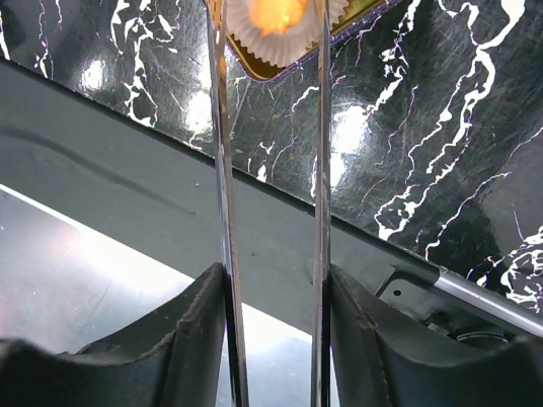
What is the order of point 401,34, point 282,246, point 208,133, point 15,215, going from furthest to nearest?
point 15,215, point 282,246, point 208,133, point 401,34

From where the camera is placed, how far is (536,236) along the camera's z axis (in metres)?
0.273

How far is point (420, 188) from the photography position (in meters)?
0.281

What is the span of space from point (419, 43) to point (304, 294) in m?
0.217

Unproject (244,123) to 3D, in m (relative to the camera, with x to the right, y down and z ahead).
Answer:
(-0.020, -0.059, 0.295)

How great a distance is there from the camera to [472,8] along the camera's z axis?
225mm

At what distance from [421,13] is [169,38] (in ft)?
0.544

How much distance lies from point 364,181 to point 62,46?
24.9cm

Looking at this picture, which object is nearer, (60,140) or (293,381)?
(60,140)

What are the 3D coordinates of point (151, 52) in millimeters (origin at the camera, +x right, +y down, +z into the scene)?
(-86, -108, 289)

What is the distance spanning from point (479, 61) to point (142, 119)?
0.790 ft

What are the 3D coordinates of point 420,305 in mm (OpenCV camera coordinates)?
(121, 83, 315)

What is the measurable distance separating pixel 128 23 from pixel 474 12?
224 millimetres

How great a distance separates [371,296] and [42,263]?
0.425 meters

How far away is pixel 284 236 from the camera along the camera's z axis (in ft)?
1.073

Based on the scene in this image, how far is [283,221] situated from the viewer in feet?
1.055

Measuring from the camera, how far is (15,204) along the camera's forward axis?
15.54 inches

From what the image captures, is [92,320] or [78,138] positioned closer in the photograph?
[78,138]

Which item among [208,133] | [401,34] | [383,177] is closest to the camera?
[401,34]

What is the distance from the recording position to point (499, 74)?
23.5 cm

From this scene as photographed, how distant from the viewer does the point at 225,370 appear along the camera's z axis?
0.409 meters

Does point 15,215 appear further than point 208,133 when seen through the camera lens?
Yes

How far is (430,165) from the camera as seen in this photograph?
0.891 ft
